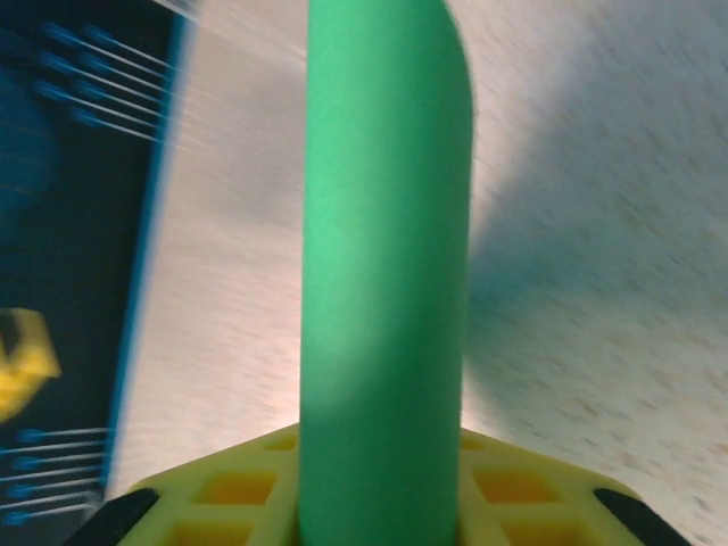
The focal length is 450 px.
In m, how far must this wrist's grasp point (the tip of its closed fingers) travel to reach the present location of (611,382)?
0.117

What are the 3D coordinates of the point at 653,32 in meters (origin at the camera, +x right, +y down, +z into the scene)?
(0.112, -0.095, 0.171)

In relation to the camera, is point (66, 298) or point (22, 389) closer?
point (22, 389)

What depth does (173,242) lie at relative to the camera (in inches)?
21.04

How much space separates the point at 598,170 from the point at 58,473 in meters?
0.748

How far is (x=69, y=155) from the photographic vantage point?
58.5 centimetres

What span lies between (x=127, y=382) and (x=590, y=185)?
609mm

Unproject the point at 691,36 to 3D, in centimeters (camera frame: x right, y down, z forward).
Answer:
(11.9, -8.8, 16.2)

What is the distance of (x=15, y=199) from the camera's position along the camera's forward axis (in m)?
0.552

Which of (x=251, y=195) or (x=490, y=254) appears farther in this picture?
(x=251, y=195)

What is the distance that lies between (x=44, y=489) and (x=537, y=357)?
0.708 m

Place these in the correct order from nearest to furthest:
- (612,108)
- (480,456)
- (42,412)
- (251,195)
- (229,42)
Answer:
(480,456) → (612,108) → (251,195) → (229,42) → (42,412)

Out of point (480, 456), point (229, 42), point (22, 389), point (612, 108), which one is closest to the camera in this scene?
point (480, 456)

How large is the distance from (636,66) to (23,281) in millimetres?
679

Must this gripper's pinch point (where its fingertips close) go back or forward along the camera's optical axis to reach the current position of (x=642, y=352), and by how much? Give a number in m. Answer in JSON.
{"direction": "forward", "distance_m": 0.067}

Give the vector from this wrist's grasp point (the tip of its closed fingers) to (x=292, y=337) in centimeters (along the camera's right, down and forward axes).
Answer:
(-5.4, 0.8, 22.9)

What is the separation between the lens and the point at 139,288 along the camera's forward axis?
620mm

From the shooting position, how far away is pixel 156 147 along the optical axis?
65.5 centimetres

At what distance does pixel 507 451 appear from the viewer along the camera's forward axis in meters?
0.074

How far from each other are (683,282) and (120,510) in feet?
0.572

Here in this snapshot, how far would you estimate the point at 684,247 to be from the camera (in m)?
0.155

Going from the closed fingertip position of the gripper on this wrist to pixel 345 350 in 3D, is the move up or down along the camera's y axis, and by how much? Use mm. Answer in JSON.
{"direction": "up", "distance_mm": 26}

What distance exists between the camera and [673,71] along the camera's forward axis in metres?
0.164

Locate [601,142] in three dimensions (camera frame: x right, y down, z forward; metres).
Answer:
(0.096, -0.055, 0.180)

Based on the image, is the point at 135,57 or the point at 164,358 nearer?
the point at 164,358

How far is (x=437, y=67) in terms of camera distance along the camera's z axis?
2.11 inches

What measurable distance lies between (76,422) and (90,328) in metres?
0.135
